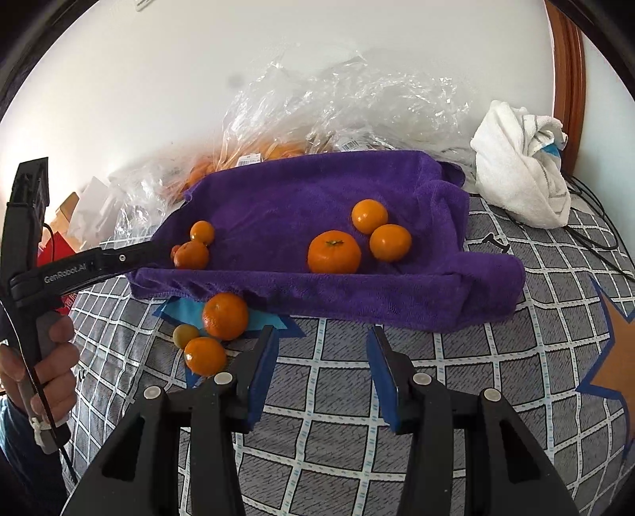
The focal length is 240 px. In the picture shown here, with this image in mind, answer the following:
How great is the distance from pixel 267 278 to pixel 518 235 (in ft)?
0.811

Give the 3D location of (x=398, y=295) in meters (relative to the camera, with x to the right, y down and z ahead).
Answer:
(0.050, 0.017, 0.155)

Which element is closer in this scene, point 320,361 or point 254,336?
point 320,361

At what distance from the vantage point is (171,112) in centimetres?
38.2

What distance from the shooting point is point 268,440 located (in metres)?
0.129

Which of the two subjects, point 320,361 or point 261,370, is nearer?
point 261,370

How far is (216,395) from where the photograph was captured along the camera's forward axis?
0.215ft

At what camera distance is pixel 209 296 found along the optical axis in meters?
0.212

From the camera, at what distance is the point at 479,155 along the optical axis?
245 millimetres

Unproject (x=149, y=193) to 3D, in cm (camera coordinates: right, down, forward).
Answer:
(-31.3, -13.9, 34.8)

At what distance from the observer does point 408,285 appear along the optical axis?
15.0cm

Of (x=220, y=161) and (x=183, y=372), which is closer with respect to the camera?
(x=183, y=372)

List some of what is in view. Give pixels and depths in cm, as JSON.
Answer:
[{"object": "crumpled cloth", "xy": [520, 174], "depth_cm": 17.3}, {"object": "plastic bags", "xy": [357, 103], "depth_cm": 31.6}, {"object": "checked cover", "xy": [456, 357], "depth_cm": 14.1}, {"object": "towel", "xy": [301, 198], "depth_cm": 29.5}]

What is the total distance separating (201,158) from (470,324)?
486 mm

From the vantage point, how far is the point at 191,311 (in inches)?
8.54

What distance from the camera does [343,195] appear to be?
28.1 cm

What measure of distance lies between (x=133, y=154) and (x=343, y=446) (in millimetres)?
753
